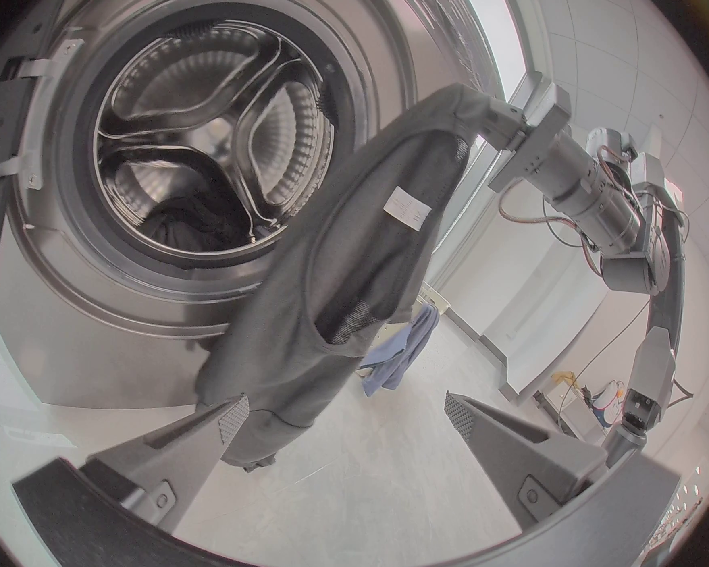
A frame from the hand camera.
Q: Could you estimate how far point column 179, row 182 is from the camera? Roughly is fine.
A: About 13 inches
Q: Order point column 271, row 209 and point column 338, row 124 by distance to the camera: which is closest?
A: Point column 338, row 124
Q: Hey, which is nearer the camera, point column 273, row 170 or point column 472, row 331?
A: Point column 273, row 170
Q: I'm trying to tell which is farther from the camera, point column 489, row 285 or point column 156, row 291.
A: Point column 489, row 285
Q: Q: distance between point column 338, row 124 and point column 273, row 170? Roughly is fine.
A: About 12 inches
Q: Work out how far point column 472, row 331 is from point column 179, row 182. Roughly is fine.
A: About 104 inches
